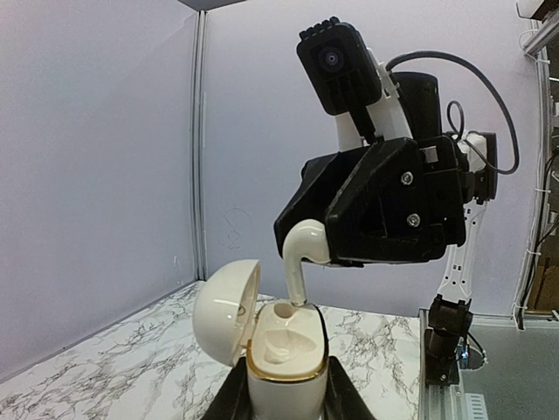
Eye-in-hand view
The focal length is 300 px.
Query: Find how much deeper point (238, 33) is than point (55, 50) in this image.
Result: Point (238, 33) is farther by 37.3 cm.
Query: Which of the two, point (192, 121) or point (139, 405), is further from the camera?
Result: Looks like point (192, 121).
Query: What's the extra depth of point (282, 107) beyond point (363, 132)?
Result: About 63.6 cm.
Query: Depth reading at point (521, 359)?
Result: Close to 45.2 cm.
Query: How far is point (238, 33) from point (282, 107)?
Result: It comes to 30.8 cm.
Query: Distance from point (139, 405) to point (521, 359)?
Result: Around 77.5 cm.
